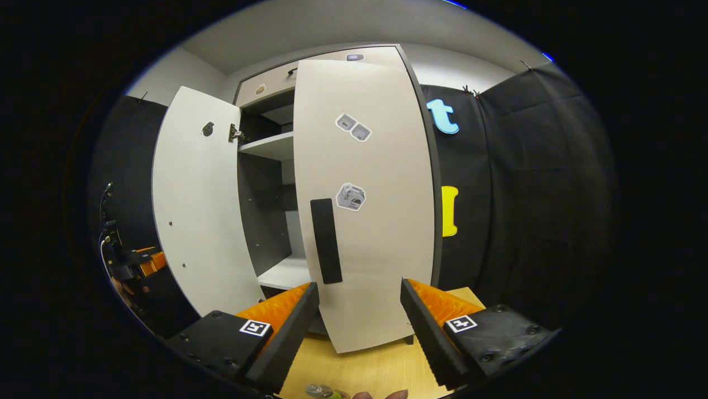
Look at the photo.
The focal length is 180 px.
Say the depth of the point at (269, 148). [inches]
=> 18.2 in
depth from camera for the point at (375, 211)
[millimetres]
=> 328 mm
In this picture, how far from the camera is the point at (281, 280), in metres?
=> 0.455 m
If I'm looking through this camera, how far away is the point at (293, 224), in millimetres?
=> 719 mm
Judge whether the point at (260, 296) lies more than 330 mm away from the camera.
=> Yes
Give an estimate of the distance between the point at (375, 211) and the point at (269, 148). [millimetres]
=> 375 mm
